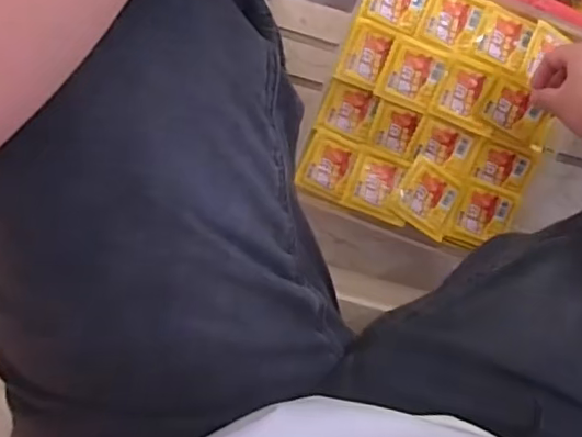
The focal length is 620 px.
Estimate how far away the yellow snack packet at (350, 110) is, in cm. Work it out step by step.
Edges: (321, 101), (371, 120)
Actual size ≈ 5.8 cm
Size in the image = √((371 - 321)² + (120 - 101)²) = 53 px
Depth = focal length · actual size / size in the image = 620 · 5.8 / 53 = 67.8 cm
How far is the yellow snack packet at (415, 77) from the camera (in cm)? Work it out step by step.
Edges: (382, 66), (441, 89)
Actual size ≈ 6.6 cm
Size in the image = √((441 - 382)² + (89 - 66)²) = 63 px
Depth = focal length · actual size / size in the image = 620 · 6.6 / 63 = 65.0 cm
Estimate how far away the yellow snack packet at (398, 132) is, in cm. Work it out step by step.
Edges: (401, 105), (389, 154)
Actual size ≈ 5.3 cm
Size in the image = √((401 - 389)² + (154 - 105)²) = 50 px
Depth = focal length · actual size / size in the image = 620 · 5.3 / 50 = 65.7 cm
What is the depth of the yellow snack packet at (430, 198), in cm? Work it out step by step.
Edges: (398, 181), (454, 215)
Actual size ≈ 6.8 cm
Size in the image = √((454 - 398)² + (215 - 181)²) = 66 px
Depth = focal length · actual size / size in the image = 620 · 6.8 / 66 = 63.9 cm
